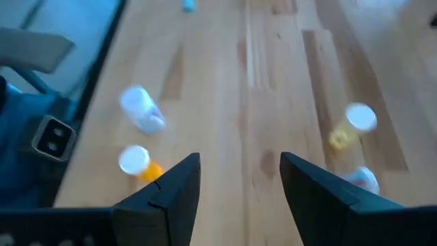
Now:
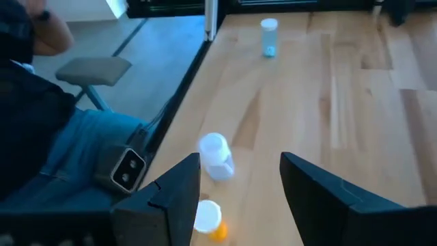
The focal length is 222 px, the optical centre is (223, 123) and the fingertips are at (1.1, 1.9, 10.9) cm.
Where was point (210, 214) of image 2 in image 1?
[136, 158]
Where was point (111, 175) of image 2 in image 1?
[34, 145]
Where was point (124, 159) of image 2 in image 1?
[47, 128]
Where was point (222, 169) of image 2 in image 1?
[153, 122]
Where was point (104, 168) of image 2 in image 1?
[23, 139]
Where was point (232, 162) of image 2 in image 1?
[162, 115]
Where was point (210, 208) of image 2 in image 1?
[138, 153]
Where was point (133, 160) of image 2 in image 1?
[57, 129]
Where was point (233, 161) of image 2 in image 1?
[163, 114]
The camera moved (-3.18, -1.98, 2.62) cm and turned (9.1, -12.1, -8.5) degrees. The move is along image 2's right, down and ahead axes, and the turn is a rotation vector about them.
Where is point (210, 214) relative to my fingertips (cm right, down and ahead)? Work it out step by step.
Same point in image 1: (136, 158)
Lens distortion: small
Without the rotation = (136, 158) rotated by (-9.1, 12.1, 8.5) degrees = (178, 182)
Parallax in x = 178 - 210 = -32 px
Pixels from centre = 178 - 223 = -45 px
Depth = (focal length * move right - pixels from centre * move ahead) / parallax = (222 * (-3.18) - (-45) * 2.62) / (-32) = (-705.96 - (-117.9)) / (-32) = -588.06 / (-32) = 18.4 cm
Right of the camera = (x - centre x) * depth / focal length = (210 - 223) * 18.4 / 222 = -1.1 cm
Down from the camera = (y - centre y) * depth / focal length = (214 - 123) * 18.4 / 222 = 7.5 cm
From the fingertips = (right, down, depth) - fingertips = (-1.1, 7.5, 18.4) - (1.1, 1.9, 10.9) = (-2.2, 5.6, 7.5) cm
Would the fingertips close on that exact spot? no
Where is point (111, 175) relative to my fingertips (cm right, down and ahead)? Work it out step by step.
Same point in image 1: (34, 145)
Lens distortion: small
Without the rotation = (34, 145) rotated by (-9.1, 12.1, 8.5) degrees = (98, 154)
Parallax in y = 154 - 175 = -21 px
Pixels from centre = 154 - 123 = 31 px
Depth = (focal length * move down - pixels from centre * move ahead) / parallax = (222 * (-1.98) - 31 * 2.62) / (-21) = (-439.56 - 81.22) / (-21) = -520.78 / (-21) = 24.8 cm
Right of the camera = (x - centre x) * depth / focal length = (111 - 223) * 24.8 / 222 = -12.5 cm
Down from the camera = (y - centre y) * depth / focal length = (175 - 123) * 24.8 / 222 = 5.8 cm
From the fingertips = (right, down, depth) - fingertips = (-12.5, 5.8, 24.8) - (1.1, 1.9, 10.9) = (-13.6, 3.9, 13.9) cm
Would the fingertips close on that exact spot? no
